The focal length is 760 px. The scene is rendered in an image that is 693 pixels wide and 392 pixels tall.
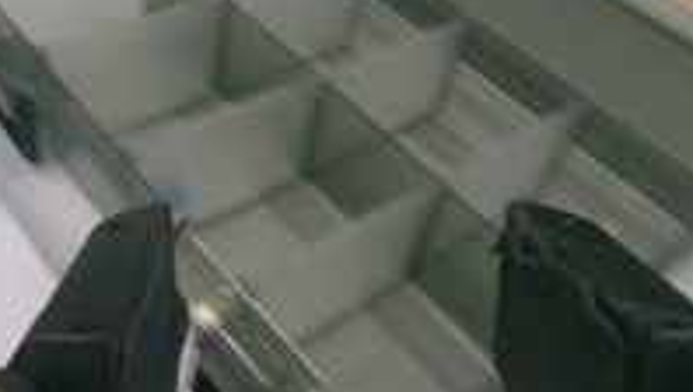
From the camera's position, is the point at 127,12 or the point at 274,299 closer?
the point at 274,299

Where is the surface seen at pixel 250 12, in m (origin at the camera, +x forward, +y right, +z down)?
(0.251, -0.032, -0.061)

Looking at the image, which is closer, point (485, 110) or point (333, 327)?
point (333, 327)

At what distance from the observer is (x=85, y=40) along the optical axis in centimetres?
21.1

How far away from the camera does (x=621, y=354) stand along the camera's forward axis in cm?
7.4

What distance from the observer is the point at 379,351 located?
20.7cm

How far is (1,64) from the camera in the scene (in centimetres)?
21.2

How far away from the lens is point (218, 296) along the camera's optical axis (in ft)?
0.54

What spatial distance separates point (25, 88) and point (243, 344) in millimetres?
106

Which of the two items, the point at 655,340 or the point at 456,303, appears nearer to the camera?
the point at 655,340

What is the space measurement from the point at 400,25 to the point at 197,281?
14.6 centimetres

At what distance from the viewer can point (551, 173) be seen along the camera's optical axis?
0.25 meters

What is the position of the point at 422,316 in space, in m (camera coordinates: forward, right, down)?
(0.217, 0.021, 0.034)

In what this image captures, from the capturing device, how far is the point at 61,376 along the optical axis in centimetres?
6.7

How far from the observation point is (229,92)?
10.23 inches

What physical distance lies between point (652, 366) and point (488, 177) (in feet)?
0.47

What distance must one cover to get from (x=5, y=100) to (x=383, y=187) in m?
0.11
